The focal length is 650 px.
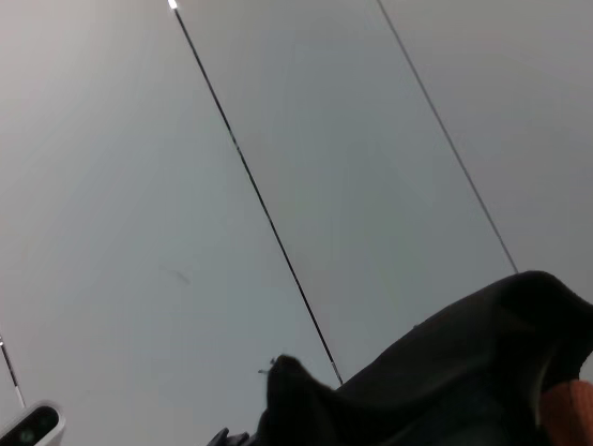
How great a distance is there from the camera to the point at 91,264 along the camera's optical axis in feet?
2.791

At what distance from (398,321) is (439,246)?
0.394ft

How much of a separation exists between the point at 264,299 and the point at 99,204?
26.1cm

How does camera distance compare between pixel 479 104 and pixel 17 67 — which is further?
pixel 17 67

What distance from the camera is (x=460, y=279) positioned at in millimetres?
650

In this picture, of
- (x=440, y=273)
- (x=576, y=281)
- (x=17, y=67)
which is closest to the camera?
(x=576, y=281)

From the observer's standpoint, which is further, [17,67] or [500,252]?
[17,67]

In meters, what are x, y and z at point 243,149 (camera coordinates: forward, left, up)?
(0.932, 0.076, 0.106)

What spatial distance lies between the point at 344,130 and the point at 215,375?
14.67 inches

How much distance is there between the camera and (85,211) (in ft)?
2.845

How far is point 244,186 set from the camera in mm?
957

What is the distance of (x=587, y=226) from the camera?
1.751 ft

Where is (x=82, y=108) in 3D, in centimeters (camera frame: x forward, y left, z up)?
(90.5, 29.5, 15.8)

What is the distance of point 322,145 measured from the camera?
2.557ft

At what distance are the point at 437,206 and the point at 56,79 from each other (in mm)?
561

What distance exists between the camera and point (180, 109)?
0.960m

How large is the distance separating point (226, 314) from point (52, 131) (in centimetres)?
34.0

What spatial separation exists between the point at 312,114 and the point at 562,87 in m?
0.323

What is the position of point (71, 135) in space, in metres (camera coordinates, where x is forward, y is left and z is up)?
(0.889, 0.306, 0.119)

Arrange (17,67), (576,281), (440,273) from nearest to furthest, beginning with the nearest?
(576,281), (440,273), (17,67)

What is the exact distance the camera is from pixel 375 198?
28.62 inches

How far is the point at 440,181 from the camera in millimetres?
646
